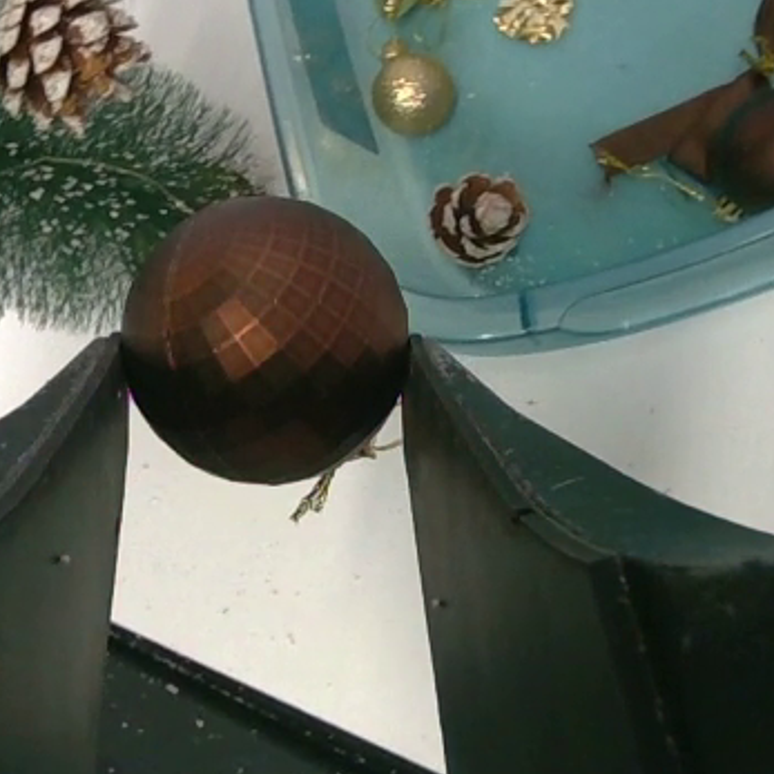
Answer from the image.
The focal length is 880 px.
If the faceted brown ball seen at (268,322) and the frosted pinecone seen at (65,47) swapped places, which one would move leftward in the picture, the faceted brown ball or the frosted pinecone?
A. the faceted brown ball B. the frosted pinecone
A
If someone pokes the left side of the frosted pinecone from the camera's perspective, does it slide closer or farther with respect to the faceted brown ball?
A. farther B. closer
B
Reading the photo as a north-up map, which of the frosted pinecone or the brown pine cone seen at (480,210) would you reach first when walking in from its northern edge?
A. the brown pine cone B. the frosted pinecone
B
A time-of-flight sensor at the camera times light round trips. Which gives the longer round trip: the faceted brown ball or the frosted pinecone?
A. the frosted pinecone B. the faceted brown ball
A
